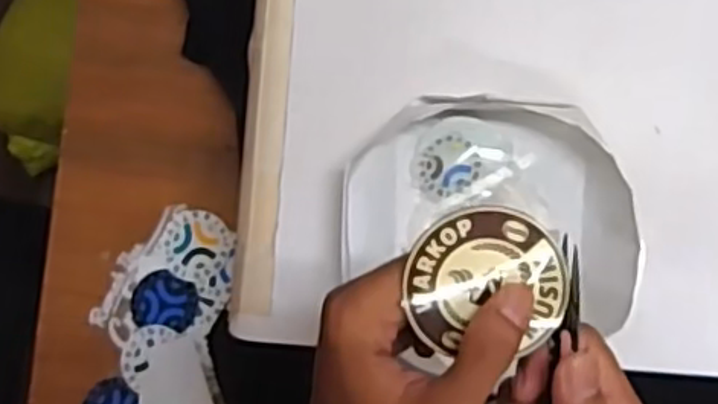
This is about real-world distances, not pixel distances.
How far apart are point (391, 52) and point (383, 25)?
0.067 ft

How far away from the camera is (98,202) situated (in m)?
0.75

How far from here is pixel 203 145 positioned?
0.75 m

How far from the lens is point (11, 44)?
1473mm

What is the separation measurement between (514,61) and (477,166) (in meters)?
0.08

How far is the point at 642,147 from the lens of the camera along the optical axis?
1.834 ft

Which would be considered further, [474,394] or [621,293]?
[621,293]

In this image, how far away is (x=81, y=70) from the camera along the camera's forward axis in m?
0.75

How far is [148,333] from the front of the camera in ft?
2.40

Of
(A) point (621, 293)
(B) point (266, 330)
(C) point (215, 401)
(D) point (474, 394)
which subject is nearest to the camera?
(D) point (474, 394)

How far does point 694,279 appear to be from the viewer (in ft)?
1.80

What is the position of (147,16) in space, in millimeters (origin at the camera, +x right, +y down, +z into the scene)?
(-185, -162, 752)

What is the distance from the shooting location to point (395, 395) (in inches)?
13.74

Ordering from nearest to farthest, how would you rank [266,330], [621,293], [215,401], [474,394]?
[474,394]
[621,293]
[266,330]
[215,401]

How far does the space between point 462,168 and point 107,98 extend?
34.5cm

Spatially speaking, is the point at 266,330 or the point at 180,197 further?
the point at 180,197

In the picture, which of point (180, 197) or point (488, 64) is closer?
point (488, 64)

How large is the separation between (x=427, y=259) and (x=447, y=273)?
10mm

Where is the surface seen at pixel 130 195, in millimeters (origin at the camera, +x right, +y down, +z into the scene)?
(-198, -5, 750)

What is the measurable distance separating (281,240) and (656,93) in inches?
10.52

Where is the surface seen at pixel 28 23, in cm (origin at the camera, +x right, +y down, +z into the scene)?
(-56.1, -30.3, 146.9)

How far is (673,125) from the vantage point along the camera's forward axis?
0.56 m

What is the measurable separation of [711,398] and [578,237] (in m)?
0.23
